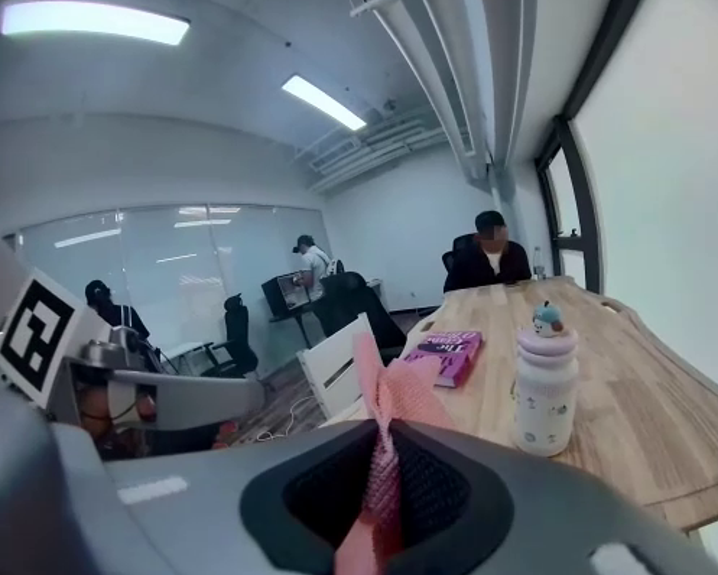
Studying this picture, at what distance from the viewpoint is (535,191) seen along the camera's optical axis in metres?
1.677

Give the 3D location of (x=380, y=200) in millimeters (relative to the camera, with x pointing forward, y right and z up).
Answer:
(3713, 358, 1541)

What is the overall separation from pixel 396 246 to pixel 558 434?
12.158 feet

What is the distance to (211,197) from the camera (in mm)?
2516

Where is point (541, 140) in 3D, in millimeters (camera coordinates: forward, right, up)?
(1226, 1394, 1229)

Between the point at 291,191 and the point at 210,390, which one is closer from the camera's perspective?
the point at 210,390

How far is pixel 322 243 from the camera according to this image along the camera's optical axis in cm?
418.9

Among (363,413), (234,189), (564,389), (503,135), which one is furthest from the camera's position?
(234,189)

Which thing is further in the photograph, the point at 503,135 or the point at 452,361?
the point at 503,135

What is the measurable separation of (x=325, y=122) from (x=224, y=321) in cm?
306.0

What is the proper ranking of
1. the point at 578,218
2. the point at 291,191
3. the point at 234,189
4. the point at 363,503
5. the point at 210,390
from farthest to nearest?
the point at 291,191
the point at 234,189
the point at 578,218
the point at 210,390
the point at 363,503

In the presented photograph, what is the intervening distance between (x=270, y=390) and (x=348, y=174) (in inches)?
137.17

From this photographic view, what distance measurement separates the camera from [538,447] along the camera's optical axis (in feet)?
0.548

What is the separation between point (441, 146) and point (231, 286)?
11.883ft

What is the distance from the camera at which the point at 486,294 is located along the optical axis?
1.061 m

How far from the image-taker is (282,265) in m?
3.336

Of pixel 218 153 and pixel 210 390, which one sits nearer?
pixel 210 390

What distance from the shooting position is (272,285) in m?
2.703

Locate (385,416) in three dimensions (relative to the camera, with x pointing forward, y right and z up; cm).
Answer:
(10.0, 1.2, -6.7)

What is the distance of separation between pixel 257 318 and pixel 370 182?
114.65 inches

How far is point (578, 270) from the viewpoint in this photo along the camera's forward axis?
127.1cm

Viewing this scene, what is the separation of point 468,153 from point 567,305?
2.224 metres

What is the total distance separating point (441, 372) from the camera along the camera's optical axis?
1.356ft
